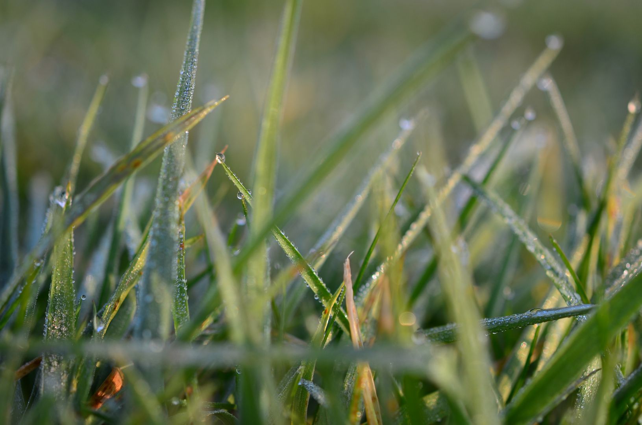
1. what depth is the horizontal grass blade at x=507, y=322 at
(1) 14.3cm
(2) 26.4cm
(3) 7.8cm
(4) 4.2cm
3
2. How far would I have to move to get from the yellow-green grass blade at x=470, y=156 to the horizontal grass blade at x=507, y=322 in a straight line?
(1) 3.7cm
(2) 2.5cm
1
3. Guess how far the orange-brown leaf fragment is from the lens.
(1) 7.8cm
(2) 3.9cm
1
4. Determine whether pixel x=378, y=326 or pixel x=169, y=194 is closer to the camera.
(1) pixel x=378, y=326
(2) pixel x=169, y=194
2
